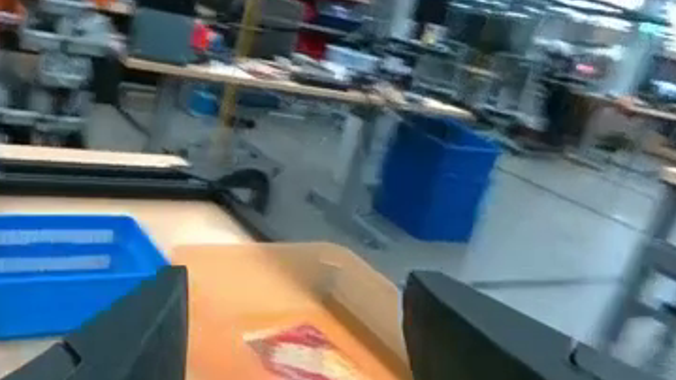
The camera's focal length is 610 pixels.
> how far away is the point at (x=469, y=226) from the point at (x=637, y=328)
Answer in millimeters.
925 millimeters.
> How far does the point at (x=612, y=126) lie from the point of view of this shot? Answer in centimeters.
560.7 centimeters.
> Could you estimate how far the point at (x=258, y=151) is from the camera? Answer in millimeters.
3982 millimeters.
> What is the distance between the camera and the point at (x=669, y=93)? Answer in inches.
211.2 inches.
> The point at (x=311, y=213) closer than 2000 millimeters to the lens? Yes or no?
No.
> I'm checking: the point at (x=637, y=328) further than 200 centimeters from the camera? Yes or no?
Yes.
